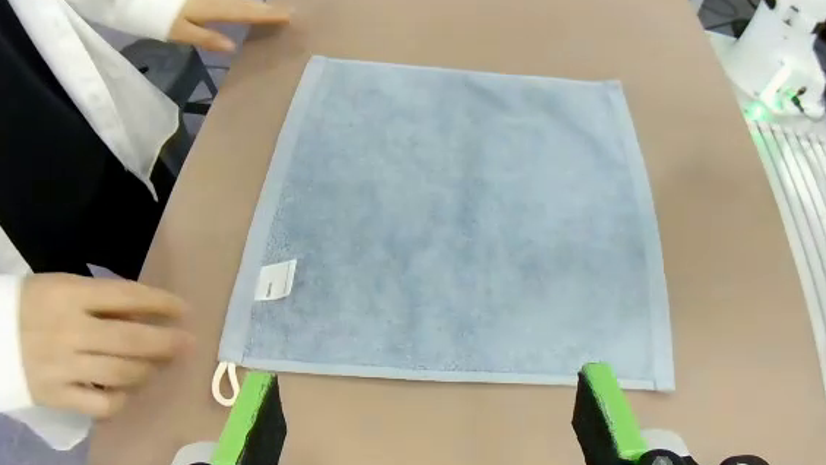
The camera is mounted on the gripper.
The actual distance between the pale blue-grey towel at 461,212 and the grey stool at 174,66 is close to 112.3 cm.
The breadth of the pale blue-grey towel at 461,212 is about 35.1 cm.
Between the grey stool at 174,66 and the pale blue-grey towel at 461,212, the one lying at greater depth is the grey stool.
